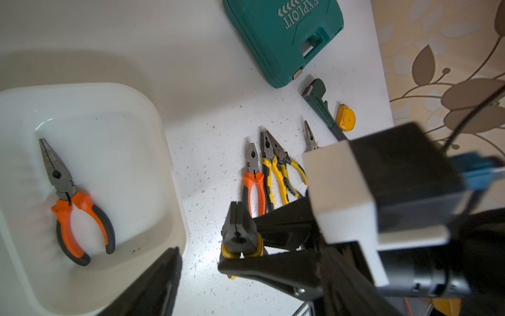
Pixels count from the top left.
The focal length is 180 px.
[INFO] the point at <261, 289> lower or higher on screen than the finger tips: lower
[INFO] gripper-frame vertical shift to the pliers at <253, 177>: down: 4.1 inches
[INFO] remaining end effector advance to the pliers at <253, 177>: 9.2 inches
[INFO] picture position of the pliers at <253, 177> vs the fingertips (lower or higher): higher
